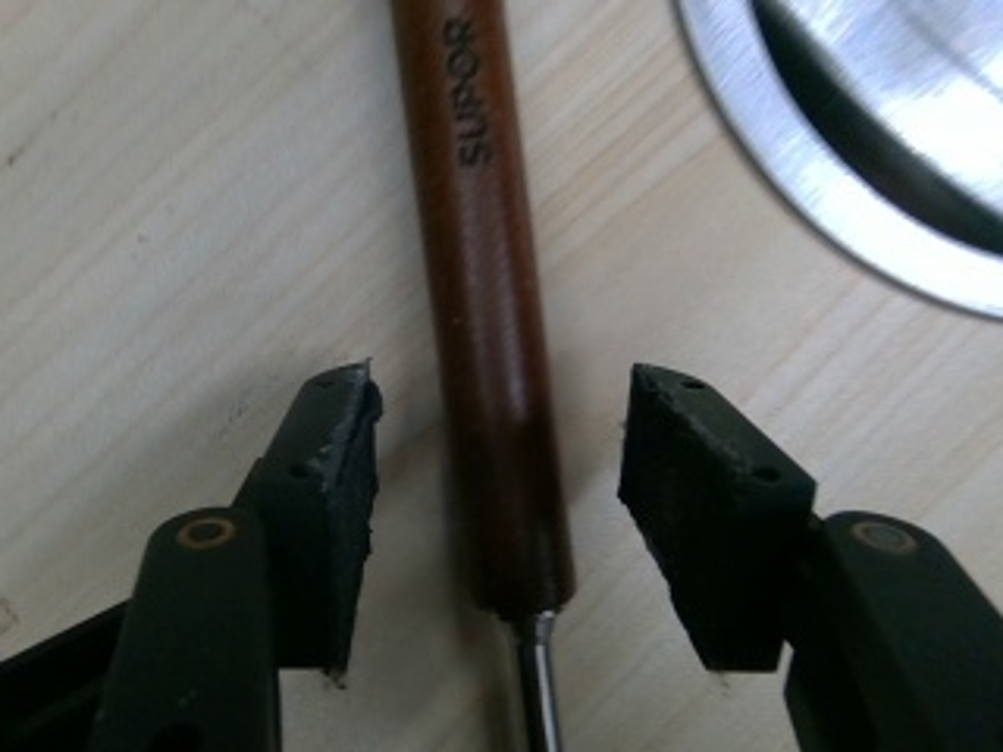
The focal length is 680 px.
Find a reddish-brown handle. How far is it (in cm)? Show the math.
Position in the image: (459, 89)
Edges: (435, 312), (537, 298)
Apparent span = √((537 − 435)² + (312 − 298)²) = 103 px
Actual span ≈ 1.7 cm
Distance = focal length × actual span ÷ apparent span = 680 × 1.7 ÷ 103 = 11.2 cm
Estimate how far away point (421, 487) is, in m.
0.122
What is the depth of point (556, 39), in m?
0.118
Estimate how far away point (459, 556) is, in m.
0.122
